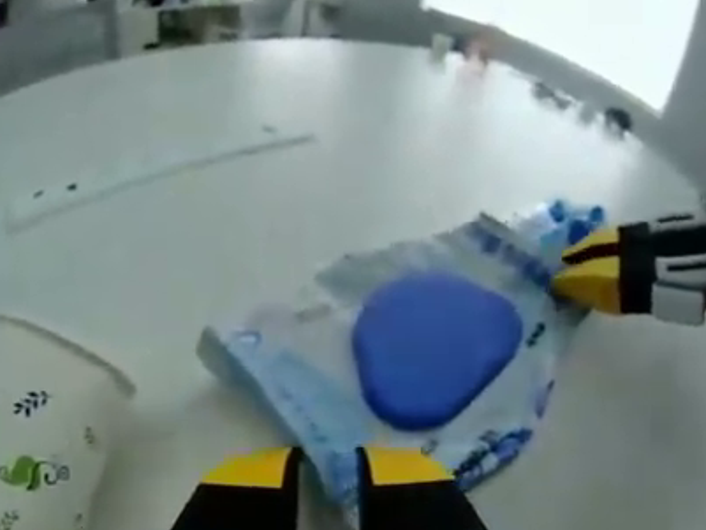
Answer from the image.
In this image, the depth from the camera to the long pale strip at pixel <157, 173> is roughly 10.7 in.
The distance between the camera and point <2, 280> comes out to 6.3 in.
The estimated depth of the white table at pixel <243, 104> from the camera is 16.2 in.
